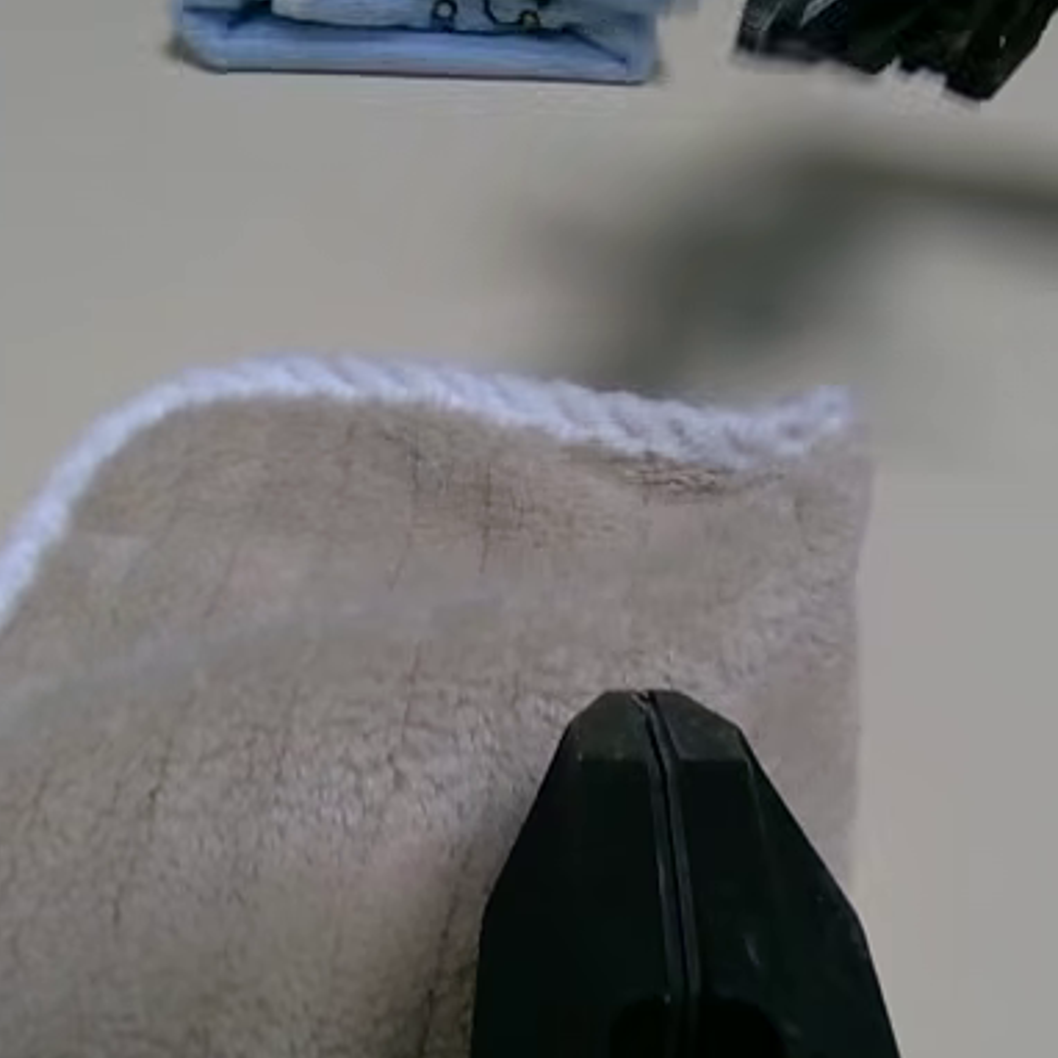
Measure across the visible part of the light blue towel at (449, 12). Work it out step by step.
Real size ~ 16.9 cm
Edges: (175, 12), (663, 12)
Size in the image = 663 - 175 = 488 px
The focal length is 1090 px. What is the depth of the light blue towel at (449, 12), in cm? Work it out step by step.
Distance from the camera = focal length * real size / size in the image = 1090 * 16.9 / 488 = 37.7 cm
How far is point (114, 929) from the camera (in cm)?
11.6
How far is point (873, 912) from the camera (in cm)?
19.0
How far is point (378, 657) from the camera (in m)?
0.14
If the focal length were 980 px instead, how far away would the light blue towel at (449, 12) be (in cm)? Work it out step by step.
Distance from the camera = focal length * real size / size in the image = 980 * 16.9 / 488 = 33.9 cm
